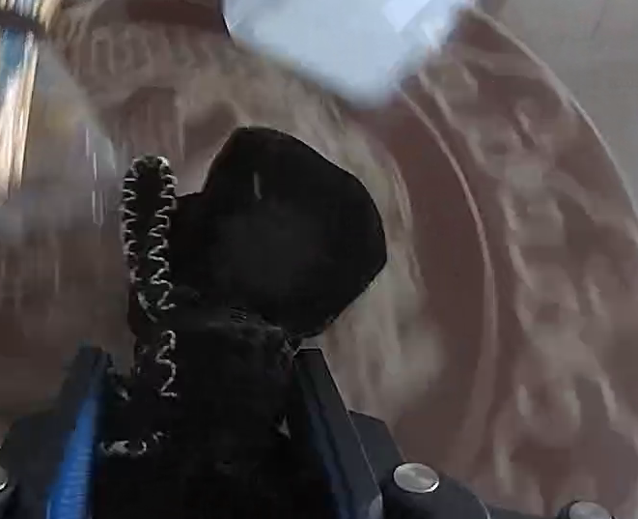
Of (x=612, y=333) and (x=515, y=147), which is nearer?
(x=612, y=333)

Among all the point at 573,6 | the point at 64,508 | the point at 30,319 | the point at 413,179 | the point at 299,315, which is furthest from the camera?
the point at 573,6

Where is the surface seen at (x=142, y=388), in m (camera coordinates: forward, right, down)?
(0.098, -0.030, 0.022)

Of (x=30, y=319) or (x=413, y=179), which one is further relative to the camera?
(x=413, y=179)

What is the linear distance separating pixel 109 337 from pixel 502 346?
0.315 feet

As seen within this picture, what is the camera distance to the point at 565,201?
0.536 feet

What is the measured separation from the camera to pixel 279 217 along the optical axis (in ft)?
0.382

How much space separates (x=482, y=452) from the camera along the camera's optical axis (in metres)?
0.130

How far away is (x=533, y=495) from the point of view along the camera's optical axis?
125 mm

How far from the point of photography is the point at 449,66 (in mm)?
186

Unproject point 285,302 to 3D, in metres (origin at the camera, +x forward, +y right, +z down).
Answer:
(0.115, -0.006, 0.008)

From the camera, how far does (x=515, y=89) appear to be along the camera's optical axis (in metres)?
0.183

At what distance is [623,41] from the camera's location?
0.202 metres

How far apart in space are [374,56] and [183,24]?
7.3 centimetres

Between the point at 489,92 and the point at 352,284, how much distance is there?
0.320 feet

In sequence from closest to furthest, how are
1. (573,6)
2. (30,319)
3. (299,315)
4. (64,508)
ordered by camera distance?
(64,508)
(299,315)
(30,319)
(573,6)

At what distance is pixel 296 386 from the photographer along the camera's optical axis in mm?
105

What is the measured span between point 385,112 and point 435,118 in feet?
0.051

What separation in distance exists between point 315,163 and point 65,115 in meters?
0.085

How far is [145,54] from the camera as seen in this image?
0.183 m

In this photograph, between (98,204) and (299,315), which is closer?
(299,315)

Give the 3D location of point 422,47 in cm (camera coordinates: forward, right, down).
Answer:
(18.6, 3.6, -6.8)
